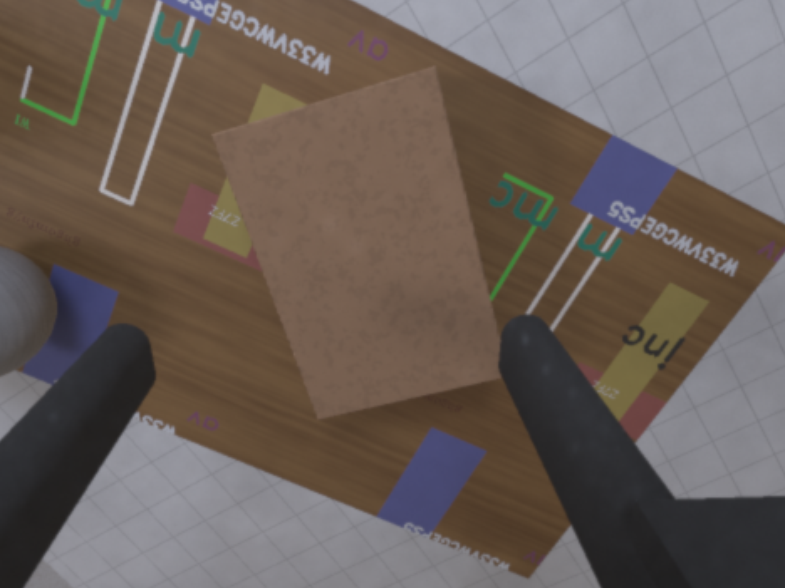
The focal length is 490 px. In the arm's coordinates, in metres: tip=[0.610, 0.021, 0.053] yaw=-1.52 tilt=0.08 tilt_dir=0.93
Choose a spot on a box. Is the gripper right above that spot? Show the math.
Box: at (368, 243)
Spot straight below the gripper: (346, 273)
Offset right in the image: about 0.010 m
Offset up in the image: about 0.013 m
Image right, in the arm's axes = (cos(yaw), sin(yaw)) = (cos(-1.52), sin(-1.52)) = (0.051, -0.999)
Image up, in the arm's axes = (-sin(yaw), cos(yaw)) = (0.999, 0.051)
Move = offset right * image right + offset up * image up = 0.010 * (0.051, -0.999) + 0.013 * (0.999, 0.051) = (0.013, -0.009) m
Goal = tip + move = (0.610, 0.021) + (0.013, -0.009) = (0.623, 0.012) m
Length of the move = sqrt(0.013^2 + (-0.009)^2) = 0.016 m
Lined up (within 0.02 m)? 0.016 < 0.02, so yes
